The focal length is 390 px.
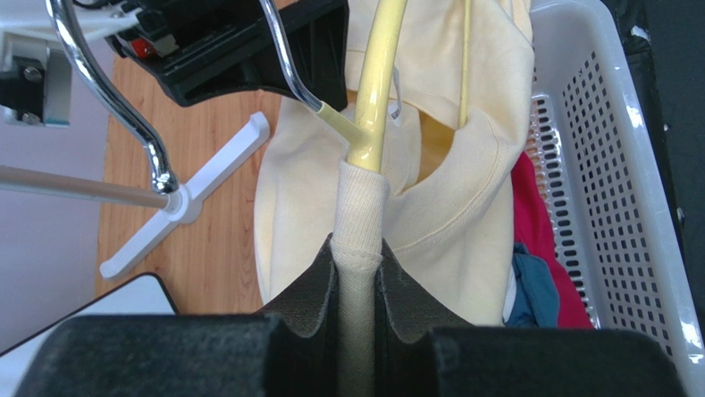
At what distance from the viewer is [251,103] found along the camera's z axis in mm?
558

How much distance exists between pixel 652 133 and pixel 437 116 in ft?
0.78

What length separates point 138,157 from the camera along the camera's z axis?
0.65 m

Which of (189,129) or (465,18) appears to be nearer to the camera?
(465,18)

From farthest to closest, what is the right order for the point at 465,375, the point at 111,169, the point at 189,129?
the point at 111,169 → the point at 189,129 → the point at 465,375

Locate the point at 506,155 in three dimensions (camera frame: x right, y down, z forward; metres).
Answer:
(0.081, -0.023, 0.201)

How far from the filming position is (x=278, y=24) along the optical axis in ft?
0.60

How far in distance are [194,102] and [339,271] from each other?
0.386 ft

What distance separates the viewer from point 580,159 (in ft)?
1.15

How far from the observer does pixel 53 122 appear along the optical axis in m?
0.17

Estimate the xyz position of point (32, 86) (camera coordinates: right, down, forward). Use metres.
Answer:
(-0.134, -0.047, 0.163)

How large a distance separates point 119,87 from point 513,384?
0.83m

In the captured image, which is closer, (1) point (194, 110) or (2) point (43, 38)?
(2) point (43, 38)

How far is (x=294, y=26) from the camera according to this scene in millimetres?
190

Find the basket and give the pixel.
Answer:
(600,114)

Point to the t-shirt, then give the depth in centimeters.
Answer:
(449, 221), 18.3 centimeters

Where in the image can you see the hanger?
[381,61]

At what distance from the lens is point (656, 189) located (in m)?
0.25

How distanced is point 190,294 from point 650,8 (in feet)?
2.09

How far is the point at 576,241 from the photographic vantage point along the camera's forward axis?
35.1 cm
